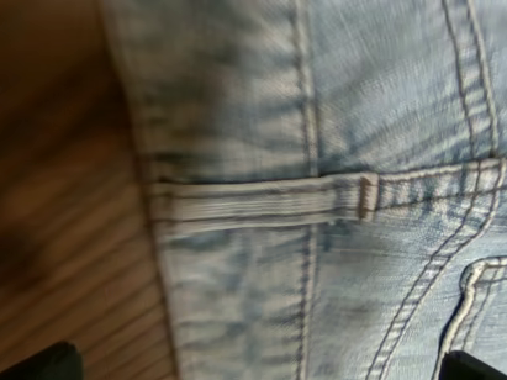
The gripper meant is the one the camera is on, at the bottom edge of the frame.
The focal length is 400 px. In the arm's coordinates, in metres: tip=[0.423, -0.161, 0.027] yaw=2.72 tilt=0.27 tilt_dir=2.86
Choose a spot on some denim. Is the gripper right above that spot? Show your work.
Denim: at (397, 146)
Where the gripper would land: (232, 288)
Gap right in the picture ~ 0.051 m
Gap up in the picture ~ 0.043 m
Picture right, in the arm's axes = (cos(yaw), sin(yaw)) = (cos(2.72), sin(2.72)) = (-0.912, 0.409)
Picture up, in the arm's axes = (-sin(yaw), cos(yaw)) = (-0.409, -0.912)
Move = gap right * picture right + gap up * picture up = 0.051 * (-0.912, 0.409) + 0.043 * (-0.409, -0.912) = (-0.064, -0.018) m
Goal = tip + move = (0.423, -0.161) + (-0.064, -0.018) = (0.359, -0.179) m
Distance to move = sqrt((-0.064)**2 + (-0.018)**2) = 0.066 m
Lined up (within 0.02 m)? 0.066 >= 0.02, so no
